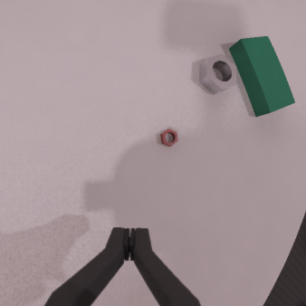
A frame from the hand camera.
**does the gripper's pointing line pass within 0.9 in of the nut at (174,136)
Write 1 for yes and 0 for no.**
0

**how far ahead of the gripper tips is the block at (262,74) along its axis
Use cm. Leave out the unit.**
10.5

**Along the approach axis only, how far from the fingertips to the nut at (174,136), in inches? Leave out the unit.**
3.2

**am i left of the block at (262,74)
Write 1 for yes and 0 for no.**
1

